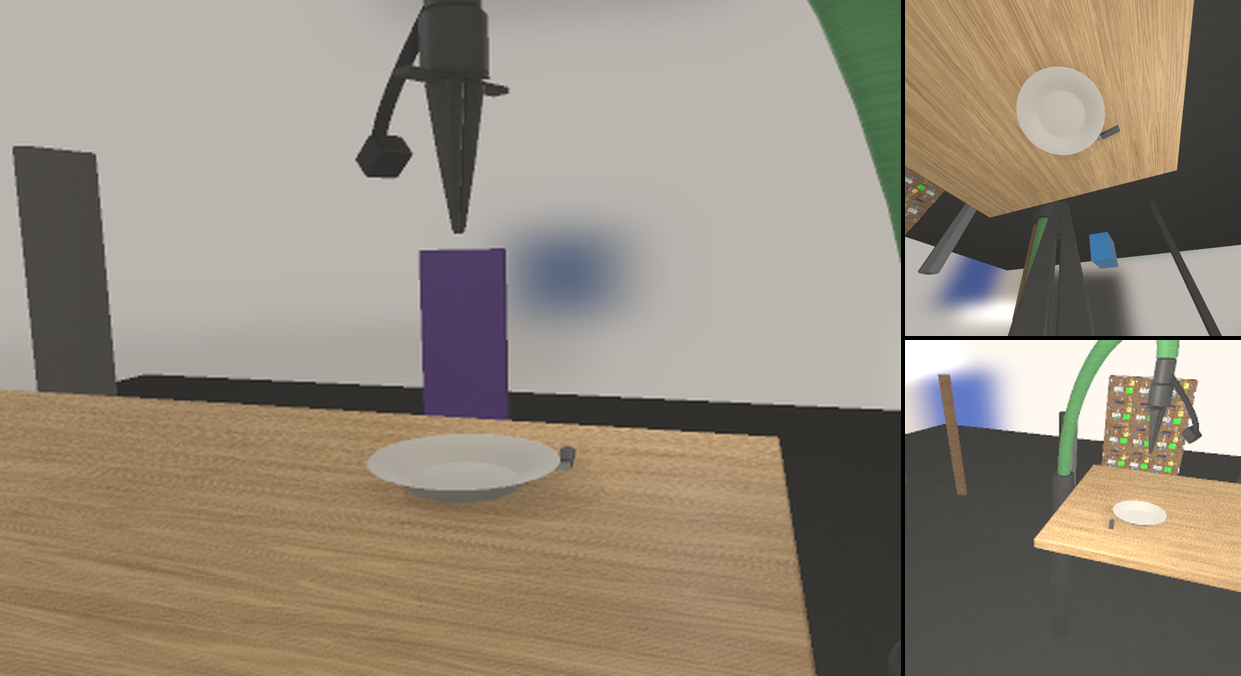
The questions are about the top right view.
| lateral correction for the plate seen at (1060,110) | Left |
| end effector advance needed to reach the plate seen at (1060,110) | 208 millimetres |
